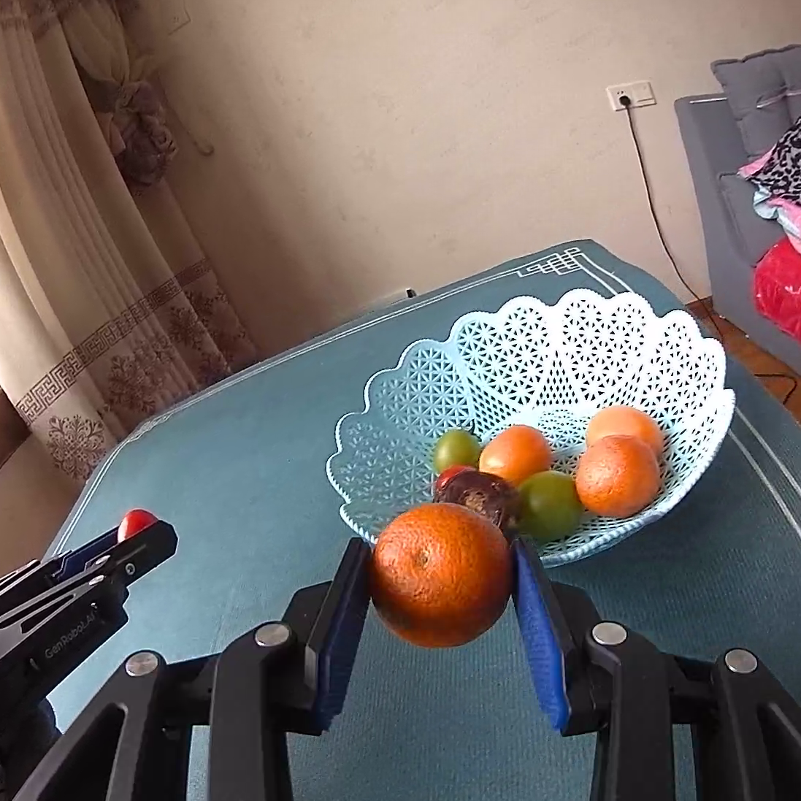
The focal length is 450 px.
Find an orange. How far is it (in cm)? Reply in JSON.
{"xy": [442, 577], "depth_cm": 10.2}
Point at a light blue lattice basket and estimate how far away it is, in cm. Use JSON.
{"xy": [536, 362], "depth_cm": 30.9}
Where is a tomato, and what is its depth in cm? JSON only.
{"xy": [134, 520], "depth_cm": 18.5}
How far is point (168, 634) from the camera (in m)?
0.26
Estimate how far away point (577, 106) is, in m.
1.14
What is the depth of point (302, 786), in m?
0.16
